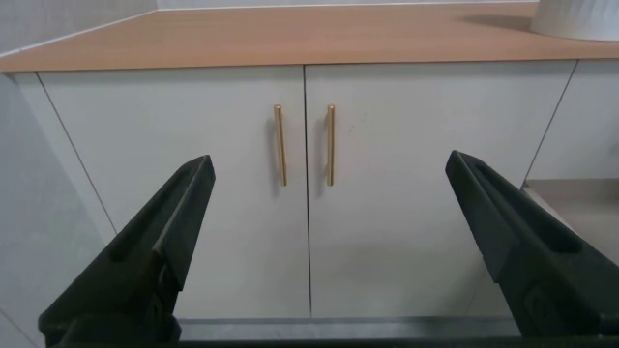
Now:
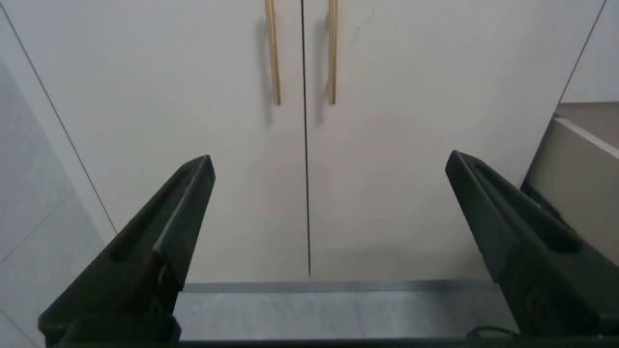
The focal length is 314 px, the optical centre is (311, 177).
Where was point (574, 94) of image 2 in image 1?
[538, 171]
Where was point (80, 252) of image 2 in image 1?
hidden
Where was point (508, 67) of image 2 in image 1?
[481, 152]
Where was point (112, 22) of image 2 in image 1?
[144, 122]
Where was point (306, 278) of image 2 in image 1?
[306, 315]
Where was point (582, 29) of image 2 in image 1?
[542, 125]
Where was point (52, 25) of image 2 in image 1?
[93, 124]
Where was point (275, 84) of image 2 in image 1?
[281, 171]
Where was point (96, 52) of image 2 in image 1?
[129, 143]
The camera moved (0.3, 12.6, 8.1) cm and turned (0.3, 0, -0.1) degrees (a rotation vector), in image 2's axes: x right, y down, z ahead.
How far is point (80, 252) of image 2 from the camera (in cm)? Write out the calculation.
Match in image 1: hidden, so can't triangulate
Estimated depth ≈ 59.0 cm
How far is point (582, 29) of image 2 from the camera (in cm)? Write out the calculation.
Match in image 1: (542, 125)
Lens distortion: small
Corrected for the turn = (542, 125) rotated by (-0.3, 0, 0.1) degrees = (542, 127)
Parallax in y = 127 - 29 = 98 px
Pixels from centre = 127 - 177 = -50 px
Depth = (focal length * move down - pixels from centre * move ahead) / parallax = (314 * 12.6 - (-50) * 8.1) / 98 = (3956.4 - (-405)) / 98 = 4361.4 / 98 = 44.5 cm
